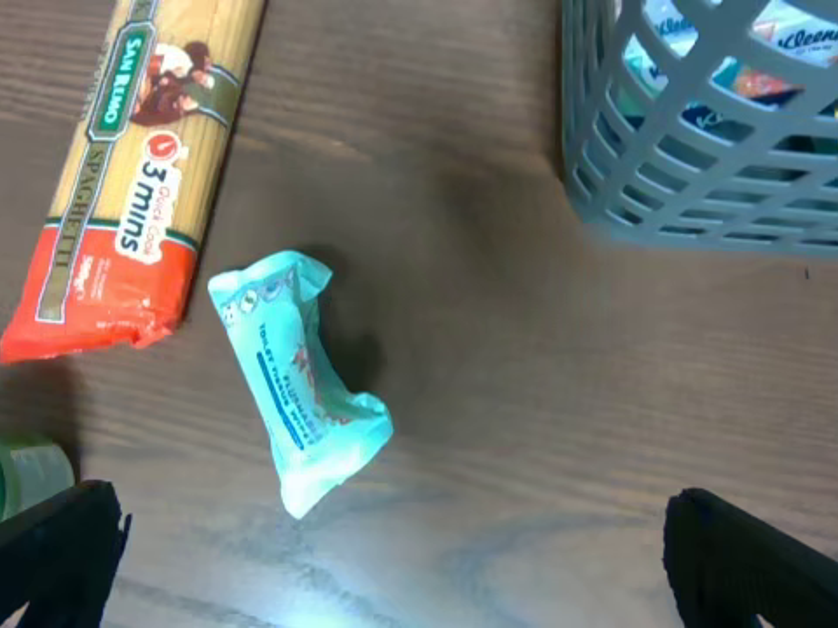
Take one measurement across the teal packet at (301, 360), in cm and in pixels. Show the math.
Real size ≈ 11.5 cm
Opposite edges: (266, 258), (344, 480)
Apparent size = √((344 − 266)² + (480 − 258)²) = 235 px
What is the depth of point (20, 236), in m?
0.329
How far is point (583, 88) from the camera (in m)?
0.258
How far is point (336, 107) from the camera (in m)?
0.349
